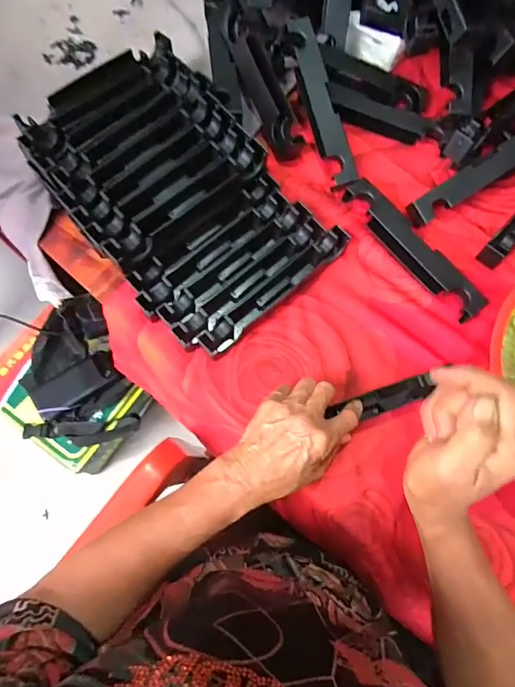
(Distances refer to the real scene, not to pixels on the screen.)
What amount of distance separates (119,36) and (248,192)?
11.87 inches

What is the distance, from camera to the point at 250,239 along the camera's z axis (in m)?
0.472

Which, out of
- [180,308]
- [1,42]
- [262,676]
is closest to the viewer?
[262,676]

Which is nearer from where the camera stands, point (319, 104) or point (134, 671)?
point (134, 671)

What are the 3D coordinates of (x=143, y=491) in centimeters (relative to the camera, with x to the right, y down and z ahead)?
(-11.6, 15.0, 43.7)

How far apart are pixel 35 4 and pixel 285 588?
2.494 ft

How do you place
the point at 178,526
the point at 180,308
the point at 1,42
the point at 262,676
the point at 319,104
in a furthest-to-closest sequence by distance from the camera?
the point at 1,42
the point at 319,104
the point at 180,308
the point at 178,526
the point at 262,676

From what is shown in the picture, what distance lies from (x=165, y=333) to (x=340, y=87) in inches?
15.43

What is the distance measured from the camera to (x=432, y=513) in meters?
0.296

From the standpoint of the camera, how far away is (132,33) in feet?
1.864

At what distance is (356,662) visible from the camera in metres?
0.277

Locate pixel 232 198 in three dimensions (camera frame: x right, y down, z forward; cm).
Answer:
(-2.8, -16.0, 47.6)

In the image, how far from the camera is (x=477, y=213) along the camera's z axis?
1.672 ft

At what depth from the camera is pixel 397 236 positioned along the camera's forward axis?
48.0 cm

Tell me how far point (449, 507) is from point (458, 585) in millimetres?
66

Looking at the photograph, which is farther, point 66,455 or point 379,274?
point 66,455

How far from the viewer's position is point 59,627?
29.3cm

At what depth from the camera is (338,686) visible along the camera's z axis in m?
0.245

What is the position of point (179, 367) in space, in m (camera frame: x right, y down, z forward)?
(-0.079, 0.024, 0.438)

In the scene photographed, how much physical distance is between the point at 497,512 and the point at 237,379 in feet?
0.917

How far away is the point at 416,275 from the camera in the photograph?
48.0 cm

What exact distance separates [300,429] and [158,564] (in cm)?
15.2
